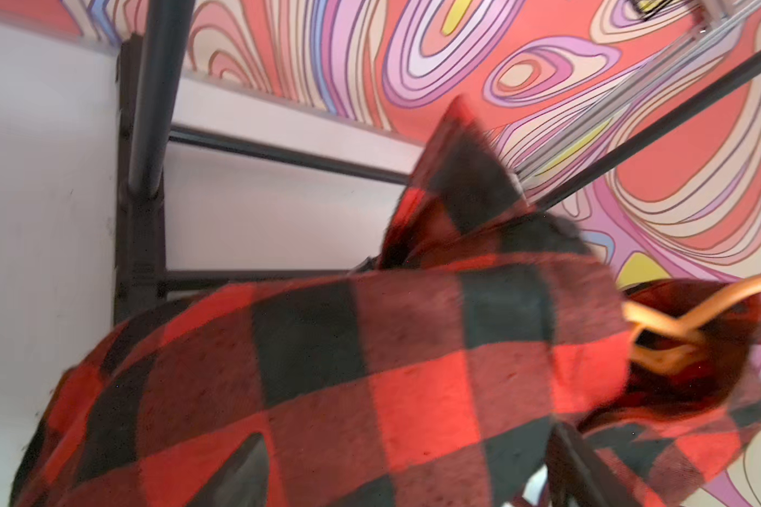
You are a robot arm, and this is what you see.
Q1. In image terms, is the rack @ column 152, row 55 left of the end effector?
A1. Yes

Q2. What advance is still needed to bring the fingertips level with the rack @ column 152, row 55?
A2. 0.185 m

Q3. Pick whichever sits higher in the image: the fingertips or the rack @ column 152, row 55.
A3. The rack @ column 152, row 55

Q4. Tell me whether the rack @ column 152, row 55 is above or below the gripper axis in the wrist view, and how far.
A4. Up by 0.085 m

